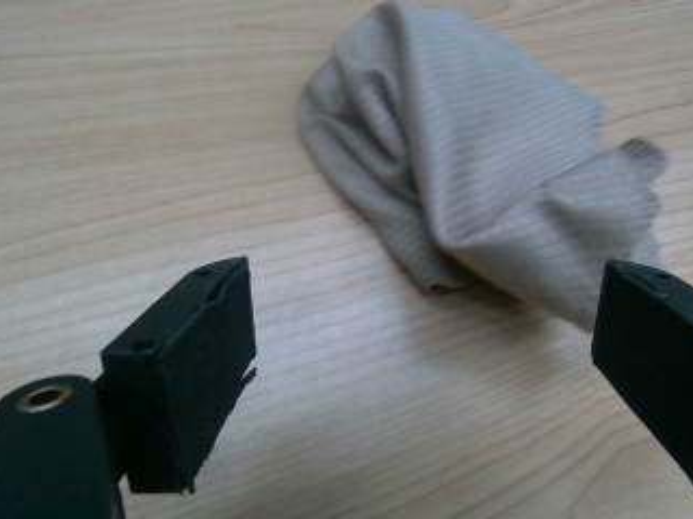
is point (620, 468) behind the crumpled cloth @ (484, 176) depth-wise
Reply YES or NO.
NO
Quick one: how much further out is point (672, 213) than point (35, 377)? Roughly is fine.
4 centimetres
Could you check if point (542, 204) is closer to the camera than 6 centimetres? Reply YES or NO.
NO
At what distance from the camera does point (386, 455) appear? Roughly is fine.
12 centimetres
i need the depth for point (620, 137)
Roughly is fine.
19 centimetres
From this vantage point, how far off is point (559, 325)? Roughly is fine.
14 centimetres
